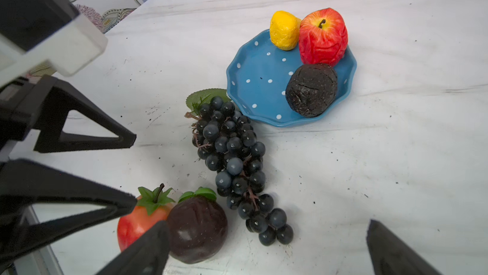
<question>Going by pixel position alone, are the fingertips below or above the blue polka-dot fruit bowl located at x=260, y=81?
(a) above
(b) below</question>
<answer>b</answer>
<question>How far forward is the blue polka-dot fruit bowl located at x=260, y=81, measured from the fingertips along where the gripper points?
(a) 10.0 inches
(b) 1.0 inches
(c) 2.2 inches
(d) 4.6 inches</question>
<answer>a</answer>
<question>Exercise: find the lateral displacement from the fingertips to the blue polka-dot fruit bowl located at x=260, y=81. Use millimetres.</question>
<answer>14 millimetres left</answer>
